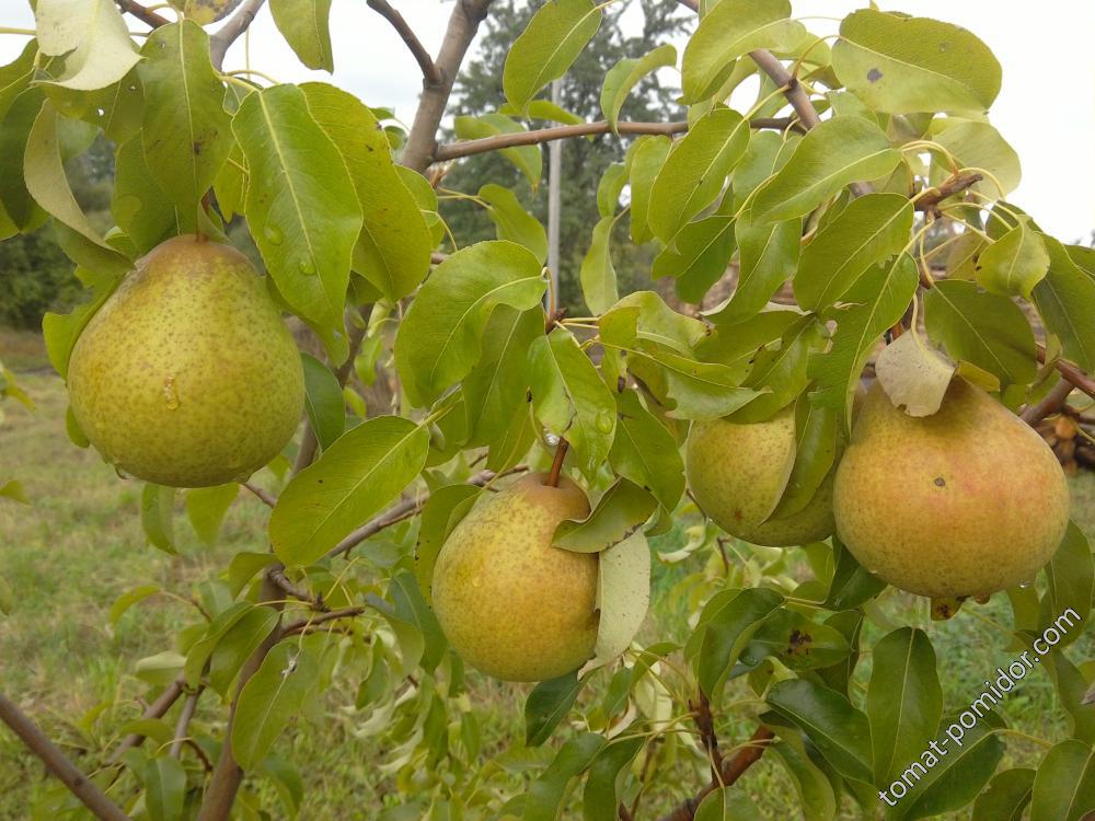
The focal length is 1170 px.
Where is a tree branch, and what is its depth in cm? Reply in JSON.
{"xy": [585, 130], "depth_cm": 56.5}
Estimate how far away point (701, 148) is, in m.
0.444
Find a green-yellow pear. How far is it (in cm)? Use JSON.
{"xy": [188, 369], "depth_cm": 38.3}
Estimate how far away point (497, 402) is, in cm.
40.5
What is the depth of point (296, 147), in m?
0.362
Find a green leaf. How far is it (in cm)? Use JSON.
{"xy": [298, 201], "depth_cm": 36.4}
